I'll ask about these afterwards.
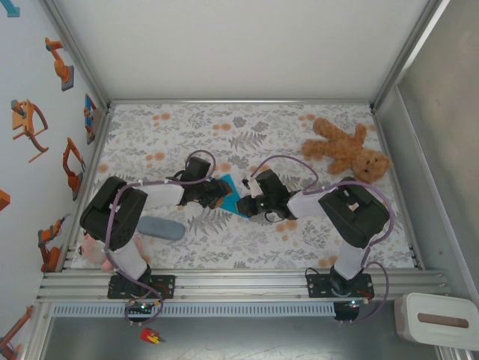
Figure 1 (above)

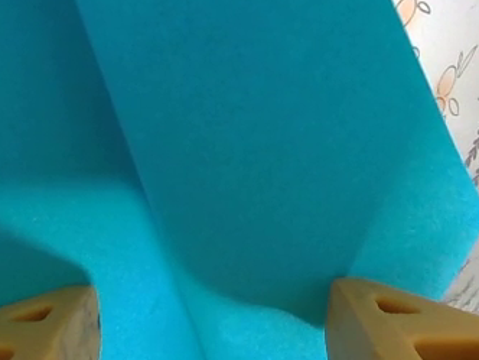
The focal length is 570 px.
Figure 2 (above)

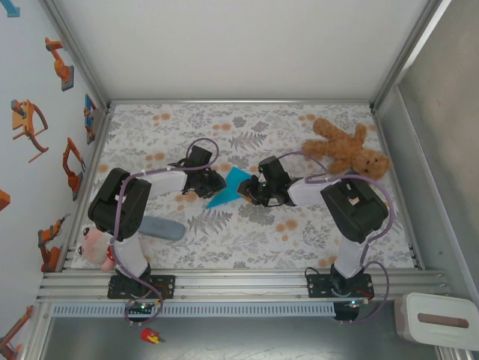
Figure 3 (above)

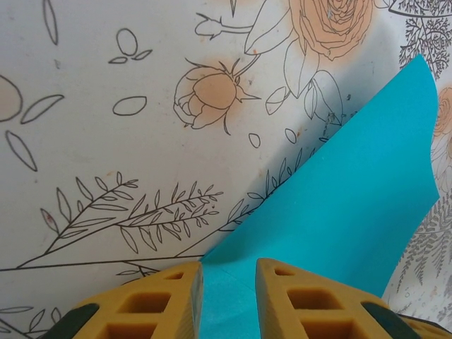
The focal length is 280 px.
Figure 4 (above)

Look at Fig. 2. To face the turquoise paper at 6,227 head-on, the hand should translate 2.8 centimeters to the left and 2.3 centimeters up.
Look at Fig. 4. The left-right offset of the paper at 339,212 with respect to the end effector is 4.8 centimeters to the right.
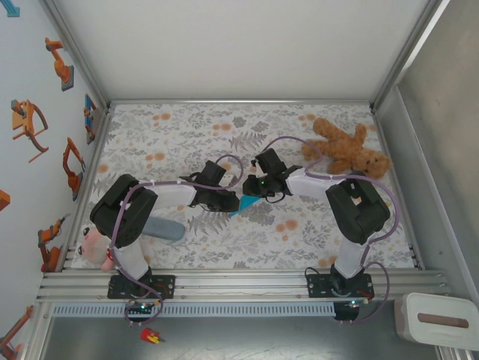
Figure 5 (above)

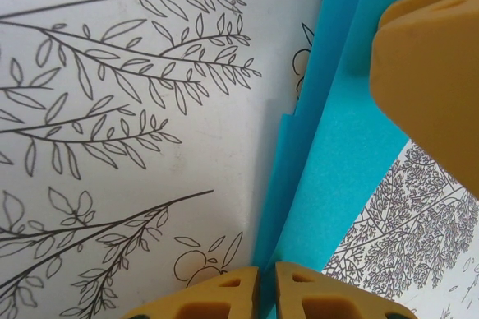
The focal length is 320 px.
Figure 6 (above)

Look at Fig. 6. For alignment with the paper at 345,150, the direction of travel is right.
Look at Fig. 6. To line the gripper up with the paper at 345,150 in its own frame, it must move 3.7 centimeters up.
